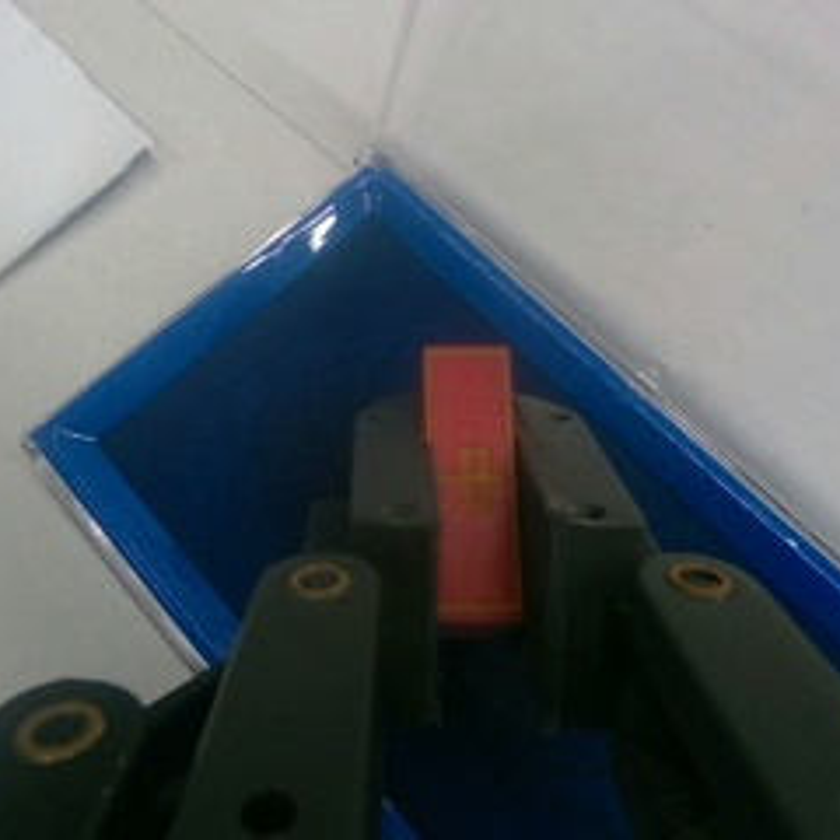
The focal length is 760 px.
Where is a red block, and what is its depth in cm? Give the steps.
Location: (470, 383)
Opposite edges: (466, 346), (477, 630)
Apparent size = sqrt((477 - 466)**2 + (630 - 346)**2) = 284 px
Real size ~ 3.6 cm
Distance = focal length * real size / apparent size = 760 * 3.6 / 284 = 9.6 cm
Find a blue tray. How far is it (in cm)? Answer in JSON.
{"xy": [190, 449], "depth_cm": 13.1}
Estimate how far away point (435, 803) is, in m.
0.112
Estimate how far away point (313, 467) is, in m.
0.129
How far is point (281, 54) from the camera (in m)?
0.179
